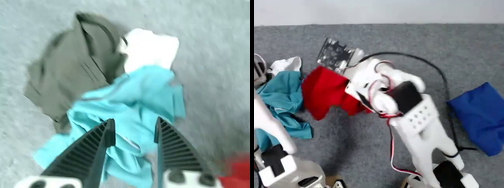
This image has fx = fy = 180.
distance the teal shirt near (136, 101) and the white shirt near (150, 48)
Roughly 9.7 centimeters.
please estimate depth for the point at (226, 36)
Around 33.0 centimeters.
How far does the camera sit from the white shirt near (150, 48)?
Approximately 30.5 centimeters.
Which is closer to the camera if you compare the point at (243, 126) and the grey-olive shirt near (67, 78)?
Pretty sure it's the grey-olive shirt near (67, 78).
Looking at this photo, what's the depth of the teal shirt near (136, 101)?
It's 28.3 centimeters away.
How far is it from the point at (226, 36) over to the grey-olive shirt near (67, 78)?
Close to 29.5 centimeters.
